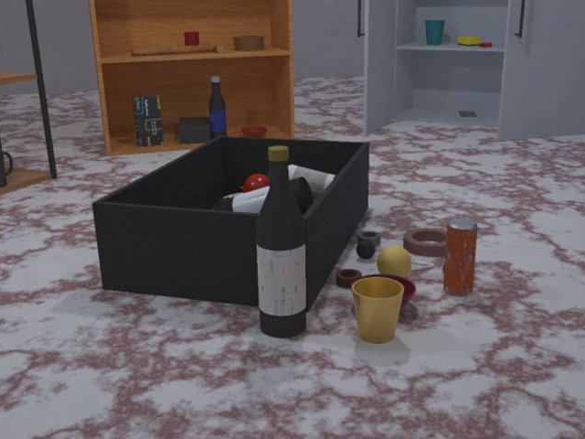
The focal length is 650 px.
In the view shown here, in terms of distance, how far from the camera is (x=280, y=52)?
2333 mm

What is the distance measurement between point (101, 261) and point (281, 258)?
15.79 inches

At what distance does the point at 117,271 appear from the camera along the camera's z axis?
120.9 cm

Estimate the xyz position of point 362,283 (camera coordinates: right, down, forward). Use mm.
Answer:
(113, 104, 1050)

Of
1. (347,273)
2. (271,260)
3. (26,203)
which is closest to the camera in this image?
(271,260)

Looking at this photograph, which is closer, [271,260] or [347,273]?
[271,260]

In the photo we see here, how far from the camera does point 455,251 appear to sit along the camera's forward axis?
114.4cm

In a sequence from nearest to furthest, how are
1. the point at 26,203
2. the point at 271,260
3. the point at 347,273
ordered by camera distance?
the point at 271,260 < the point at 347,273 < the point at 26,203

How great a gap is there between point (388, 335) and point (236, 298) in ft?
0.948

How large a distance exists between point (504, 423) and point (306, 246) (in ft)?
1.369

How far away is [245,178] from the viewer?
5.663 ft

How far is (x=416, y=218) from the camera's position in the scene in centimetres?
158.4

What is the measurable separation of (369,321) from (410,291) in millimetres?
160

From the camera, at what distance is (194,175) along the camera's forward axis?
1561 mm

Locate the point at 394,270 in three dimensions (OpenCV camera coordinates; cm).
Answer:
(18.9, 9.4, 120.6)

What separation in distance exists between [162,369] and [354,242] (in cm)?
59.8

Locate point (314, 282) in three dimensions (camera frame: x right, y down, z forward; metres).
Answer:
(0.040, 0.111, 1.156)

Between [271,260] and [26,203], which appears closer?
[271,260]

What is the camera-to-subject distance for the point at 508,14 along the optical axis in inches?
88.01

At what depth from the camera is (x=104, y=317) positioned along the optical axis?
1.123 metres

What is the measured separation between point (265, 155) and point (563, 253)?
0.756 m

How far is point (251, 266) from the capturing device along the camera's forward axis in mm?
1127
